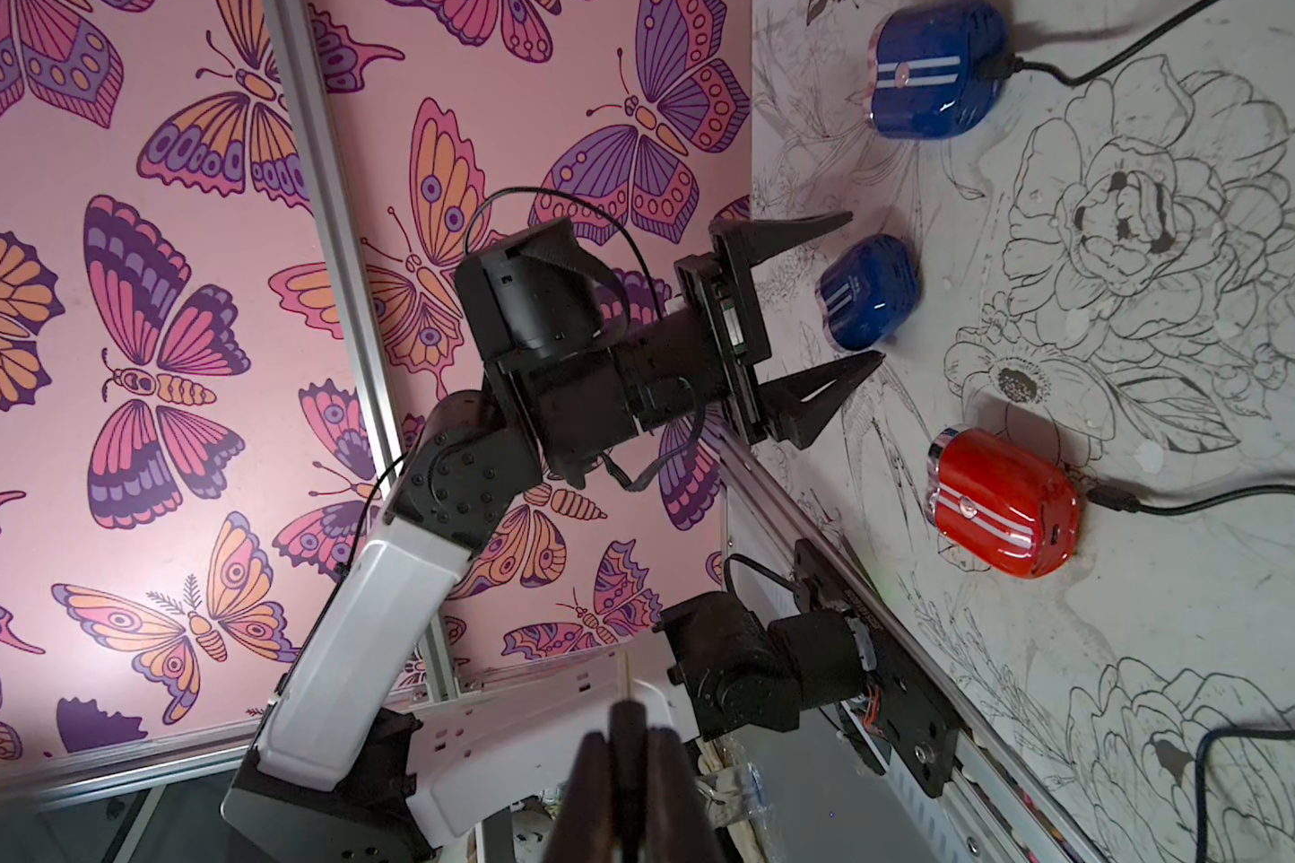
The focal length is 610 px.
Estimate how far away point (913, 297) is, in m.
0.351
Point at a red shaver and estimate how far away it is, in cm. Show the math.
Location: (1003, 501)
Edges: (974, 553), (1025, 451)
Span in the image = √((1025 − 974)² + (553 − 451)²) = 114 px
True span ≈ 5.1 cm
Distance = focal length × true span ÷ span in the image = 610 × 5.1 ÷ 114 = 27.3 cm
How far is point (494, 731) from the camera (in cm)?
40.5
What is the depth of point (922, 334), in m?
0.355
